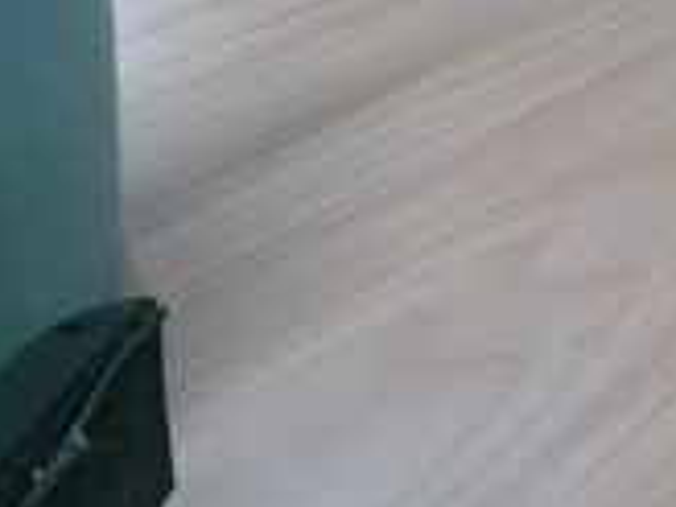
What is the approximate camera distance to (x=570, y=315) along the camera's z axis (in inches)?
8.04

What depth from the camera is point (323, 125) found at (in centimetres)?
23.3

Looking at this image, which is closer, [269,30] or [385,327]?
[385,327]

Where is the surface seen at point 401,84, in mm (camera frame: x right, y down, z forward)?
(18, -46, 245)

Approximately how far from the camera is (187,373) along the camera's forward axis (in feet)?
0.614

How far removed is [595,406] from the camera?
19.1cm

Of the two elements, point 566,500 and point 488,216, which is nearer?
point 566,500

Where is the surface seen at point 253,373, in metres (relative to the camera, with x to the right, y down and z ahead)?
(-0.017, 0.025, 0.188)

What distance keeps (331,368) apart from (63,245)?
62 mm

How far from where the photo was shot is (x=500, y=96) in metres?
0.246

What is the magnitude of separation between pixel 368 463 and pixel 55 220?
0.076 meters

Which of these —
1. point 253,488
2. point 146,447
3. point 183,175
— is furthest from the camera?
point 183,175

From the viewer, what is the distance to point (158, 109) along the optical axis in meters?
0.231

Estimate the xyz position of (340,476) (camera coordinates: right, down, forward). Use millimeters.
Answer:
(1, 44, 176)

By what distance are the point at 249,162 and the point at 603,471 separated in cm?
11.1

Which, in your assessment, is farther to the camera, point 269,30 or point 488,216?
point 269,30

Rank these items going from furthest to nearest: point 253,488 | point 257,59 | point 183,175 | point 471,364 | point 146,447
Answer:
point 257,59 > point 183,175 > point 471,364 > point 253,488 > point 146,447

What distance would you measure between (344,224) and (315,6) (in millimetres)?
80

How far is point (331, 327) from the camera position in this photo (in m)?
0.197

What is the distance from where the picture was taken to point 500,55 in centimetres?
25.6

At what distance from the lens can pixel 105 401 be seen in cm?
8.2

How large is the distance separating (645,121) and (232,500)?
0.154 metres

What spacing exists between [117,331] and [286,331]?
0.347 ft
